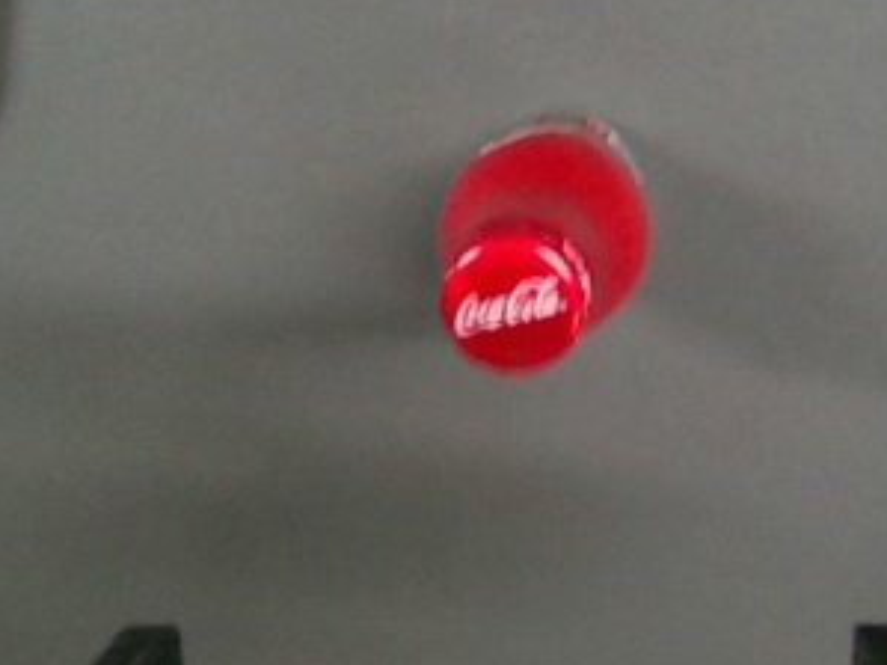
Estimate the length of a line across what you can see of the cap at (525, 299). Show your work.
Real span ≈ 2.7 cm
Edges: (443, 299), (588, 299)
Span in the image = 588 - 443 = 145 px
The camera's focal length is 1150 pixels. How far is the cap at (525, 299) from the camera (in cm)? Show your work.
Depth = focal length * real span / span in the image = 1150 * 2.7 / 145 = 21.4 cm
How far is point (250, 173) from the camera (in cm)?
37.7
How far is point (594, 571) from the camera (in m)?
0.399
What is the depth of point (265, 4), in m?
0.368
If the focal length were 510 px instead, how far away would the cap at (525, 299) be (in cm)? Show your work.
Depth = focal length * real span / span in the image = 510 * 2.7 / 145 = 9.5 cm
